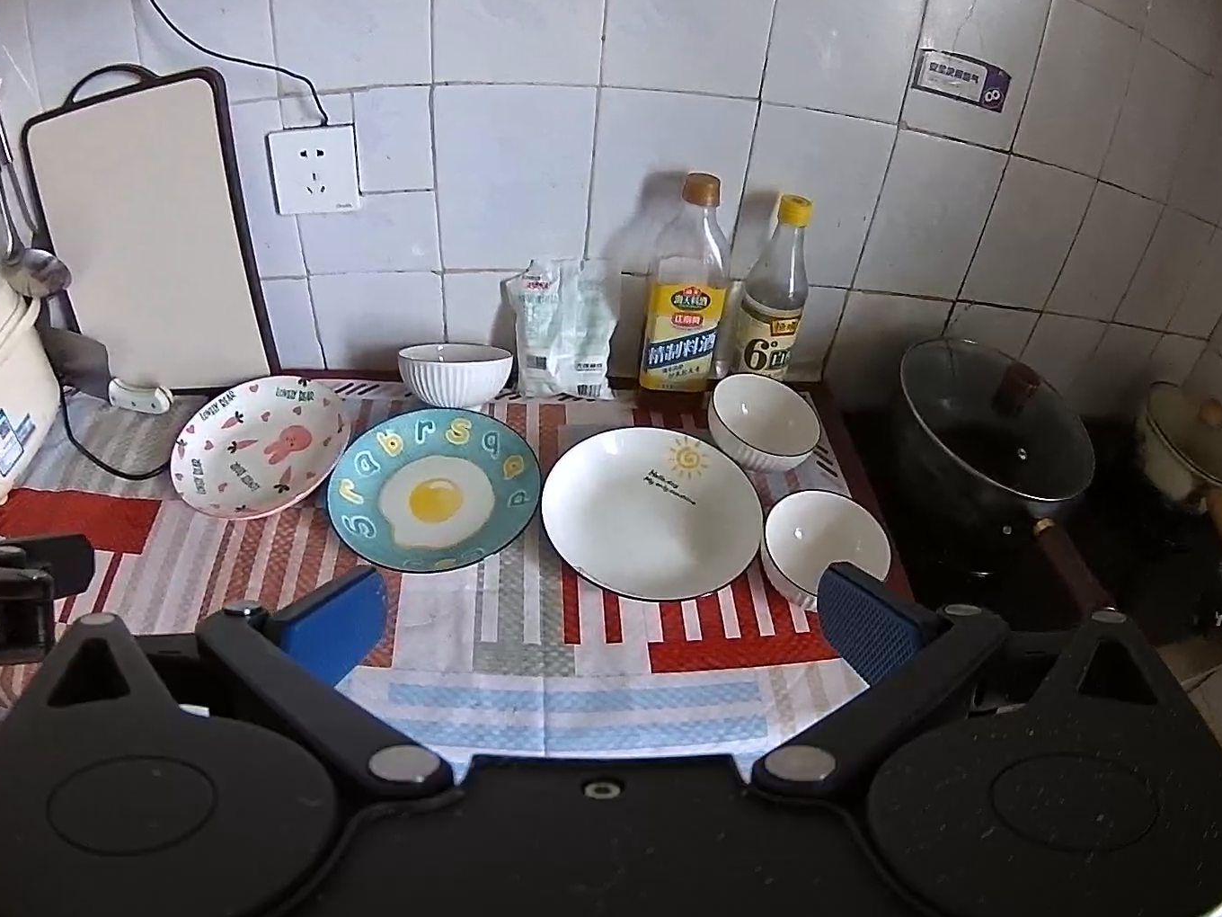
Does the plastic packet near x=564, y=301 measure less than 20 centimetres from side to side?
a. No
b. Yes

b.

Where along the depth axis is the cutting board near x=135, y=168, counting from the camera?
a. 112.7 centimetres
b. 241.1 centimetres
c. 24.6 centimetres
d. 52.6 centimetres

d.

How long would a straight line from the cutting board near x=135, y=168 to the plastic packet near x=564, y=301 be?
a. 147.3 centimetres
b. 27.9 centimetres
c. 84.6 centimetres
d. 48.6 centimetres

d.

